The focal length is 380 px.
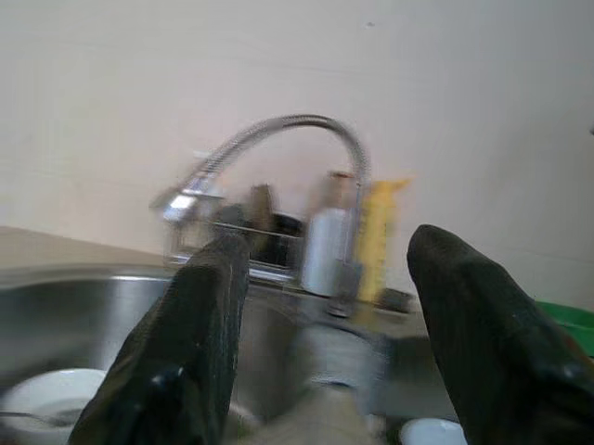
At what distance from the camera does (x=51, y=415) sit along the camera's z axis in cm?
39.9

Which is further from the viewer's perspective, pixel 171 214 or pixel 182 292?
pixel 171 214

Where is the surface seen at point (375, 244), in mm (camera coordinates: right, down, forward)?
(116, 39, 553)

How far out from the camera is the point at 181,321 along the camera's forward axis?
5.9 cm

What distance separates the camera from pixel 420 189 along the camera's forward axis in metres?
0.571

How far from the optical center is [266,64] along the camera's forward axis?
601mm

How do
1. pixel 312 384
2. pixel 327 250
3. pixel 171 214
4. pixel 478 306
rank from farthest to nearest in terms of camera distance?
pixel 327 250 > pixel 171 214 > pixel 312 384 > pixel 478 306

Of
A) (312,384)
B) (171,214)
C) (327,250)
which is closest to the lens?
(312,384)

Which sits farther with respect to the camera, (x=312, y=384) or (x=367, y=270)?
(x=367, y=270)

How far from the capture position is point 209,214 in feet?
1.921

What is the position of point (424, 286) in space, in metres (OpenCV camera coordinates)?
(0.032, 0.017, 0.093)

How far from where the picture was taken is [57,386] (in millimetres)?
419

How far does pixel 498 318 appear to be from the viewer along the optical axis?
2.39 inches

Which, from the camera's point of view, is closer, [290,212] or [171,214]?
[171,214]

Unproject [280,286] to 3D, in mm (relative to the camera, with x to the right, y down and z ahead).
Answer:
(-23, 99, 540)

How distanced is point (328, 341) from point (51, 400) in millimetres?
310

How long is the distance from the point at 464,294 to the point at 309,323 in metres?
0.369

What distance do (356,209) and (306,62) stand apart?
0.861 ft

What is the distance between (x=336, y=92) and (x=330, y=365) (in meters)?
0.414

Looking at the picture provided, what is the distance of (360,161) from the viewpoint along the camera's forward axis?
18.59 inches

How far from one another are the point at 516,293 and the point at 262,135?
37.9 cm

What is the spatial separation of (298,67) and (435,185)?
0.283 metres

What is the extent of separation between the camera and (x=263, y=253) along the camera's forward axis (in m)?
0.561
